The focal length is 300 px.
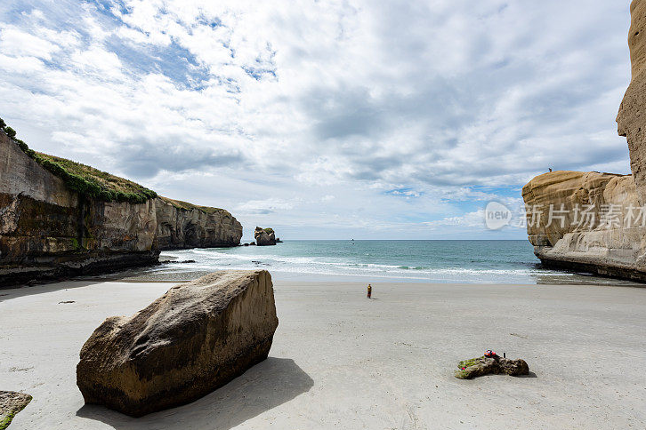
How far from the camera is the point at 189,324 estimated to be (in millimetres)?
4451

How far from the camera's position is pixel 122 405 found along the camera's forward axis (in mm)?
4227

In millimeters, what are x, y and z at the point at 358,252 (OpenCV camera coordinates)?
(9071, 9733, 75893)

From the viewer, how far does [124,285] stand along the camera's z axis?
62.9 feet

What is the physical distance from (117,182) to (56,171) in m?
12.9

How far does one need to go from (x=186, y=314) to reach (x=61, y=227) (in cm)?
2447

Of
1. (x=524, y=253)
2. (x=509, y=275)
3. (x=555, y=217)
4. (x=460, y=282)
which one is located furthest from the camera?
(x=524, y=253)

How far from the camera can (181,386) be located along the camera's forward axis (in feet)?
14.3

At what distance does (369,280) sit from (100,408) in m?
21.4

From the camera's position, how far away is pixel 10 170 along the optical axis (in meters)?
17.1

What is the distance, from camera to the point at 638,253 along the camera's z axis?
74.1ft

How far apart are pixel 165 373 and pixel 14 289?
19.4 meters

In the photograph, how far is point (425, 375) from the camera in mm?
5562

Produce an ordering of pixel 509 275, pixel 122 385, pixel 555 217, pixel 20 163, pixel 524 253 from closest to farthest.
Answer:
pixel 122 385
pixel 20 163
pixel 509 275
pixel 555 217
pixel 524 253

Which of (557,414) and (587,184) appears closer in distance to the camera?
(557,414)

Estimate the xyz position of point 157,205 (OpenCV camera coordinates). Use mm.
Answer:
(-33301, -1885, 60043)

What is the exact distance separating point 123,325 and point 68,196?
80.8ft

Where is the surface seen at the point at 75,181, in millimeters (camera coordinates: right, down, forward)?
(-19238, -2591, 23178)

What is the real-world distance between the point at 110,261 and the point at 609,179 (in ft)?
162

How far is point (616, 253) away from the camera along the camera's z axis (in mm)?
24848

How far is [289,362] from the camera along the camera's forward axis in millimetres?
6138

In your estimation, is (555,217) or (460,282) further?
(555,217)

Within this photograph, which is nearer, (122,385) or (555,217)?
(122,385)
